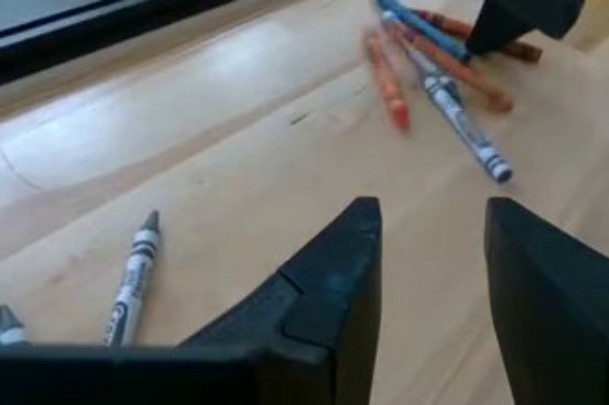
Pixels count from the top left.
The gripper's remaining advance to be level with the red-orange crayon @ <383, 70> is 10 in.
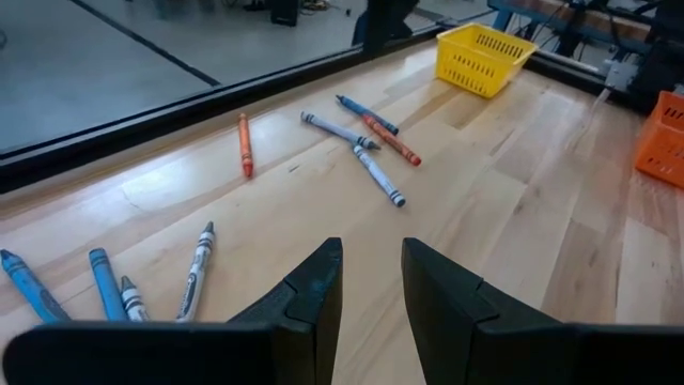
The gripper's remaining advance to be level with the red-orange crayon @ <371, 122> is 11 in.
